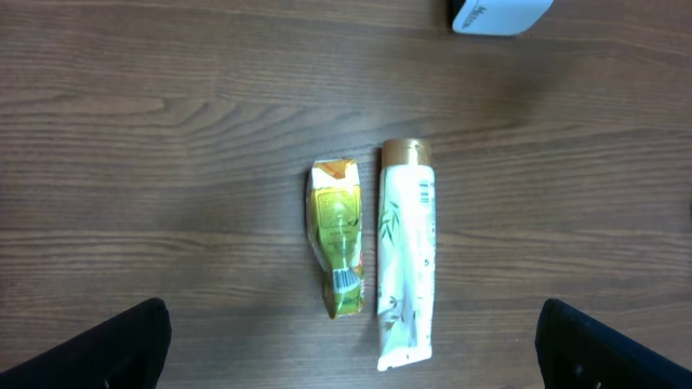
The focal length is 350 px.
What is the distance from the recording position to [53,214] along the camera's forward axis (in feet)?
0.998

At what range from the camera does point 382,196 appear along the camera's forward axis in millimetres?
324

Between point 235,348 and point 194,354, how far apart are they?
36 millimetres

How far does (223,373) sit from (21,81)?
0.316 meters

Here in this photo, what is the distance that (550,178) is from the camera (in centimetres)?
38.8

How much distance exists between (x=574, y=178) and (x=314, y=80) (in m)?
0.308

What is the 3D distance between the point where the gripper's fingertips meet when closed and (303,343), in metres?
0.266

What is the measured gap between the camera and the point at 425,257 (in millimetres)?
304

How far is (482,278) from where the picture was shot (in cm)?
36.9

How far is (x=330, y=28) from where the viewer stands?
35.5cm

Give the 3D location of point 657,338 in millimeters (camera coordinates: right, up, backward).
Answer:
(356, -165, -402)

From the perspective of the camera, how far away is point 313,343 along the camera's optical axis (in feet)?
1.102

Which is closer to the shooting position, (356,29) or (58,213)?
(58,213)

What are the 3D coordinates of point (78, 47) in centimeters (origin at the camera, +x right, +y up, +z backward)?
(-24.6, 13.5, -31.5)

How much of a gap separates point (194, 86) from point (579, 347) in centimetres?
34.9

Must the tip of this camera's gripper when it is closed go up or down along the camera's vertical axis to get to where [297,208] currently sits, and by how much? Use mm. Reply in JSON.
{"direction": "up", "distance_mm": 22}

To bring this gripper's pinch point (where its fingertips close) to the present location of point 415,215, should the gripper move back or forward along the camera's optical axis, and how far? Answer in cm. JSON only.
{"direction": "forward", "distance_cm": 21.1}

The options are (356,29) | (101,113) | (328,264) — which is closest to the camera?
(328,264)

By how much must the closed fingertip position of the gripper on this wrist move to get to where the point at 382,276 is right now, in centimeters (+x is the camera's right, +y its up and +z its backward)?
(3.0, -4.0, -22.6)

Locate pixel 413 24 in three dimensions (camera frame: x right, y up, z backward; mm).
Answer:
(67, 182, -371)

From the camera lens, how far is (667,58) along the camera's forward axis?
0.424m

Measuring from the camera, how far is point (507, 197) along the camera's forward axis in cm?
37.8

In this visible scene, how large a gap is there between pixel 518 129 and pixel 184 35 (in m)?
0.356

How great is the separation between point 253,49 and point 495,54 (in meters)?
0.259

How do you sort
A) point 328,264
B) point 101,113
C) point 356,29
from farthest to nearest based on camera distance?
point 356,29
point 101,113
point 328,264

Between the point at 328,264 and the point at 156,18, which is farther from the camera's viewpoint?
the point at 156,18

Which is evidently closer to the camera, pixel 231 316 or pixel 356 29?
pixel 231 316
